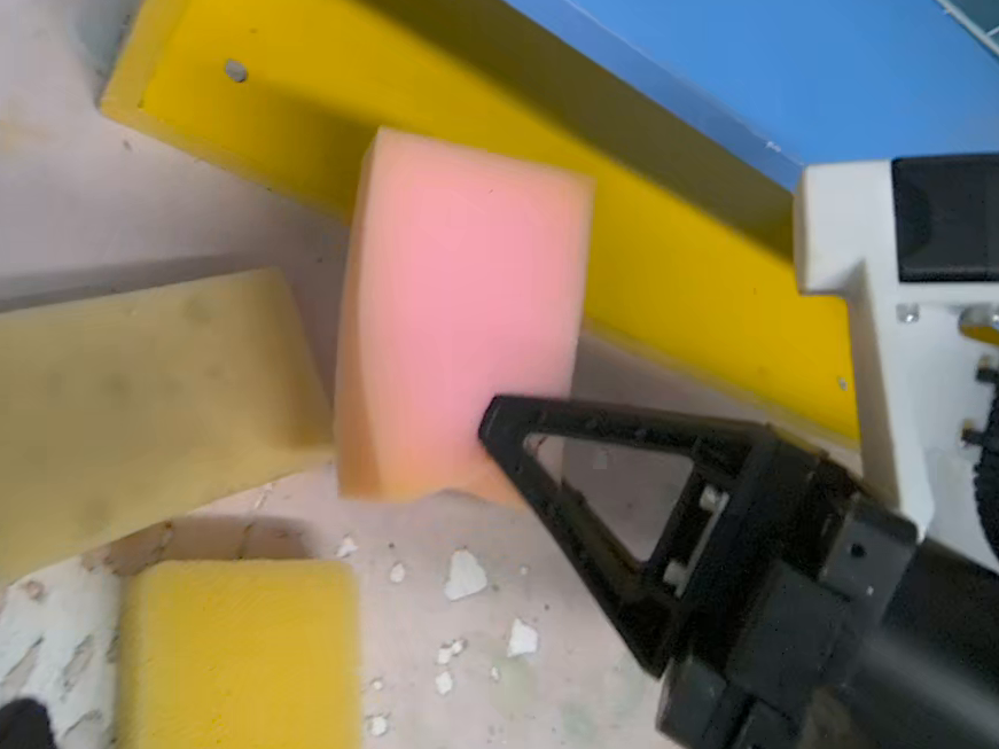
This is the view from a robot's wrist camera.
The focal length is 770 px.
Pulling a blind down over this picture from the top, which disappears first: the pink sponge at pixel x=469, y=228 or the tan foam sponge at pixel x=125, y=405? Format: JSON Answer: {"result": "the pink sponge"}
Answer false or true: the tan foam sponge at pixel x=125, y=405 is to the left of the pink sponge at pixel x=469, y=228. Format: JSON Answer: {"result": "true"}
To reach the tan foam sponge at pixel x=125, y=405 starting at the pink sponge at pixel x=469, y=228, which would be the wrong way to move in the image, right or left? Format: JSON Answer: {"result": "right"}
